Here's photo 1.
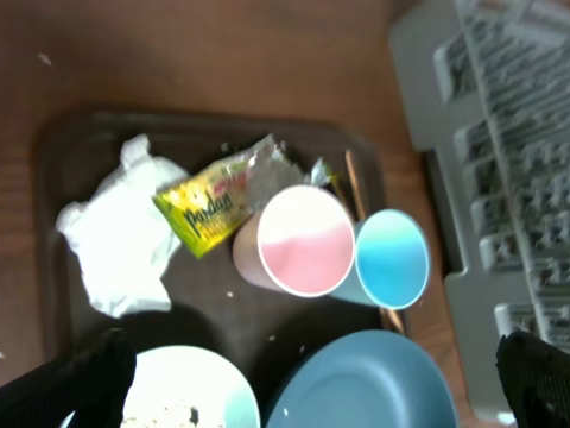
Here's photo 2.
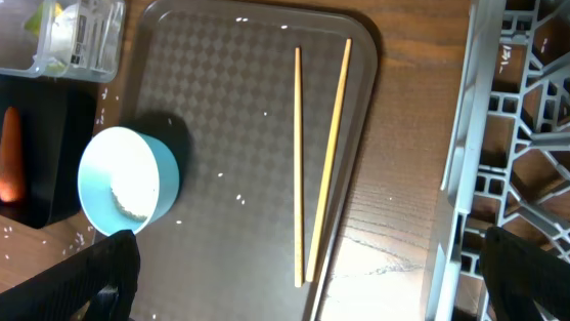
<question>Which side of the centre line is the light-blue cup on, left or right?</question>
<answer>left</answer>
